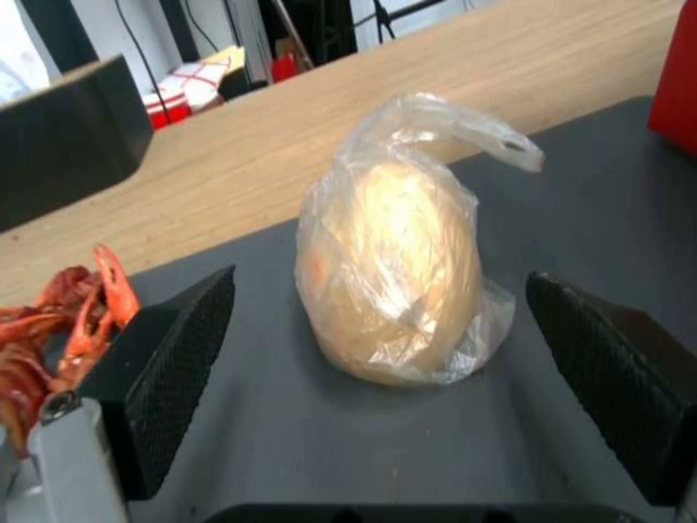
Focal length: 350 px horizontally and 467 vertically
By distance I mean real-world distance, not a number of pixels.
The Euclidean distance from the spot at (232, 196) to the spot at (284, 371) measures 167 mm.
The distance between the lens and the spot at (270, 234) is 240 mm.
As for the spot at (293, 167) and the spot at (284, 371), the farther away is the spot at (293, 167).
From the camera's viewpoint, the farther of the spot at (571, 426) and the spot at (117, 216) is the spot at (117, 216).
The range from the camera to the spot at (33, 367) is 175 mm.
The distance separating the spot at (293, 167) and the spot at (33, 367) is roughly 200 mm.
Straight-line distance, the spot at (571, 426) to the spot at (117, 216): 366 mm.
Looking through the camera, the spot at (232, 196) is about 302 mm away.
